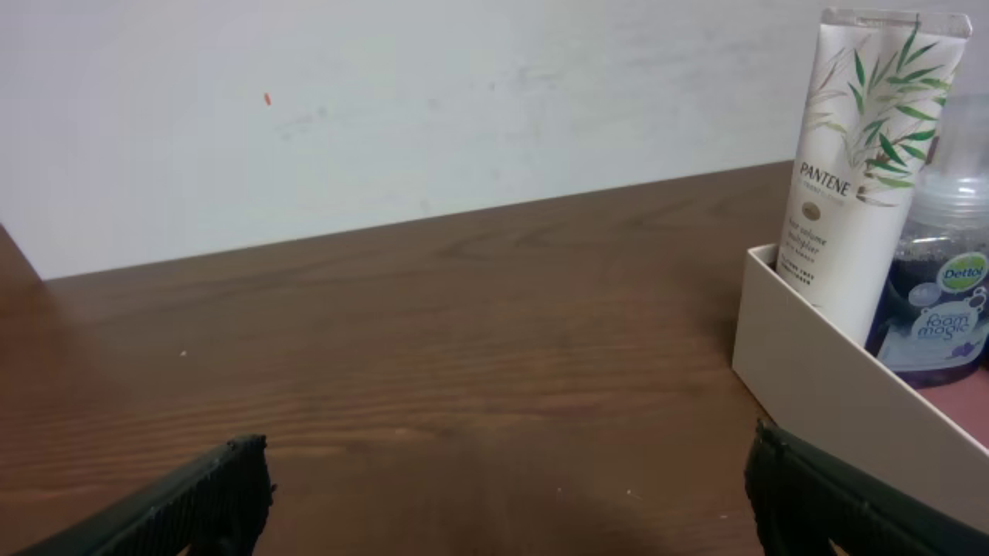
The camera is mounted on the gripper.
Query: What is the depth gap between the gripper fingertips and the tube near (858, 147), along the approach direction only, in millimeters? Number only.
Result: 148
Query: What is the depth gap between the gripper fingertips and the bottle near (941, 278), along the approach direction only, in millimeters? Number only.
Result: 161
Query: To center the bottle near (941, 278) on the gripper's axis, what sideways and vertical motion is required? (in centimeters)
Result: right by 23.0 / down by 4.1
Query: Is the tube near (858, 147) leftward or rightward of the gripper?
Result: right
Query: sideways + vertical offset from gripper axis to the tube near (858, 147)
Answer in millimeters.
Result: right by 156 / up by 29
